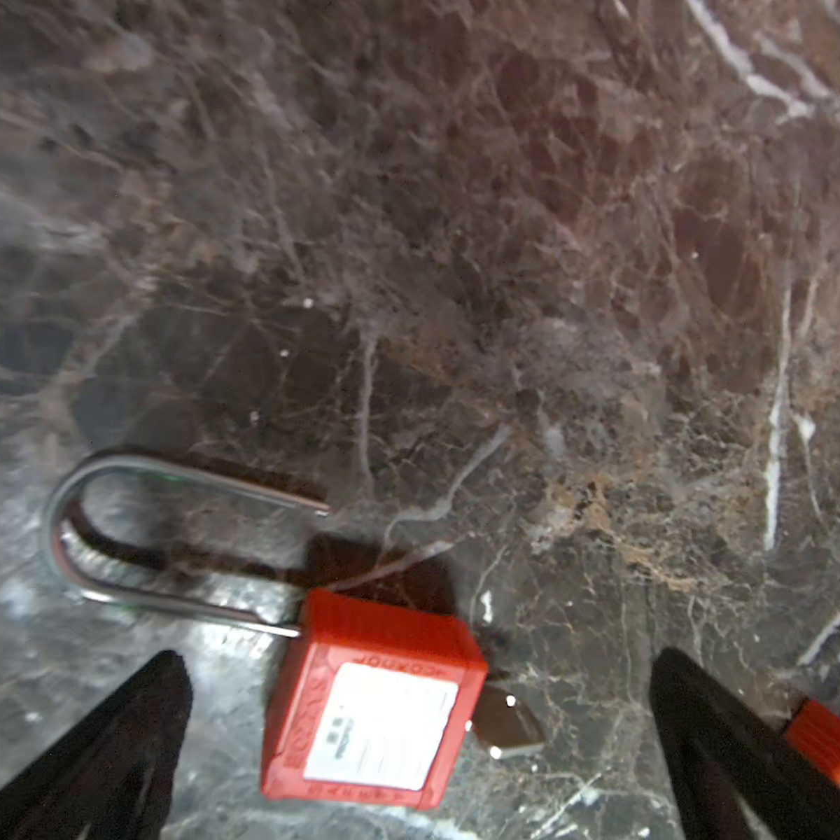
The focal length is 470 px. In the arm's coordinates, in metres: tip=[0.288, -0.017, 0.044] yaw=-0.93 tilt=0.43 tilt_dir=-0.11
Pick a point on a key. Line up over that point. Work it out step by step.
Key: pixel (511, 720)
Going straight down, the gripper lands at: (381, 611)
Error right in the picture ≈ 0.039 m
Error up in the picture ≈ -0.040 m
Picture right, in the arm's axes = (cos(yaw), sin(yaw)) = (cos(-0.93), sin(-0.93)) = (0.598, -0.802)
Picture up, in the arm's axes = (-sin(yaw), cos(yaw)) = (0.802, 0.598)
Move = error right × picture right + error up × picture up = 0.039 × (0.598, -0.802) + (-0.040) × (0.802, 0.598) = (-0.009, -0.055) m
Goal = tip + move = (0.288, -0.017) + (-0.009, -0.055) = (0.279, -0.072) m
Length of the move = √((-0.009)² + (-0.055)²) = 0.056 m
Lined up already (within 0.02 m)? 0.056 ≥ 0.02, so no
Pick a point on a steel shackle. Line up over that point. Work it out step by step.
Steel shackle: pixel (55, 534)
Going straight down, the gripper lands at: (381, 611)
Error right in the picture ≈ -0.070 m
Error up in the picture ≈ 0.023 m
Picture right, in the arm's axes = (cos(yaw), sin(yaw)) = (cos(-0.93), sin(-0.93)) = (0.598, -0.802)
Picture up, in the arm's axes = (-sin(yaw), cos(yaw)) = (0.802, 0.598)
Move = error right × picture right + error up × picture up = -0.070 × (0.598, -0.802) + 0.023 × (0.802, 0.598) = (-0.023, 0.070) m
Goal = tip + move = (0.288, -0.017) + (-0.023, 0.070) = (0.265, 0.053) m
Length of the move = √((-0.023)² + 0.070²) = 0.074 m
Lined up already (within 0.02 m)? 0.074 ≥ 0.02, so no
